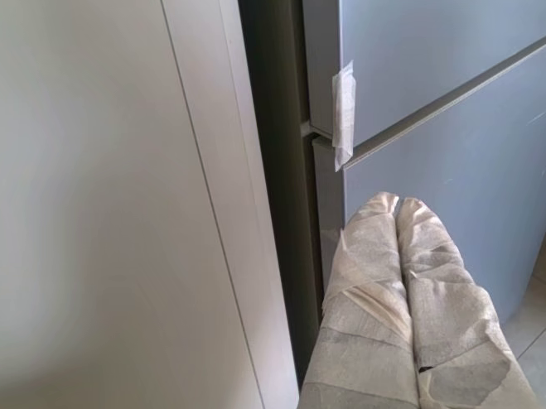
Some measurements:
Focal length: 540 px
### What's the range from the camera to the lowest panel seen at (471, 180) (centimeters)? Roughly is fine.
74 centimeters

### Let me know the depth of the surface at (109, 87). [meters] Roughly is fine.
0.43 meters

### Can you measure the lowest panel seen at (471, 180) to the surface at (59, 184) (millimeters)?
525 millimeters

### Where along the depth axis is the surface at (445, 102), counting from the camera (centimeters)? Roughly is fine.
61 centimeters

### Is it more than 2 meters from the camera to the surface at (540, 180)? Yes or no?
no

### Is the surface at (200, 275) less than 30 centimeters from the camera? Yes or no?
no

